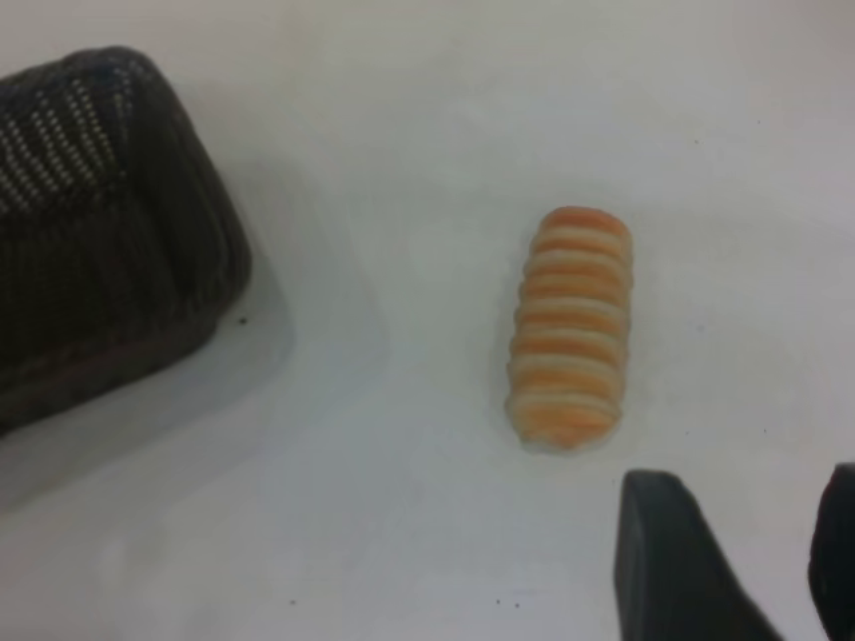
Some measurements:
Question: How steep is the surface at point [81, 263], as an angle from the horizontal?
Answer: 30°

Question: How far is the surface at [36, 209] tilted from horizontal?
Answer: 49°

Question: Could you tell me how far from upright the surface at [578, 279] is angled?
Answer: 89°

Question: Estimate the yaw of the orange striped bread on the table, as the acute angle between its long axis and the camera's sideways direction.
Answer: 80°

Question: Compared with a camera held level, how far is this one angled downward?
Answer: 62°

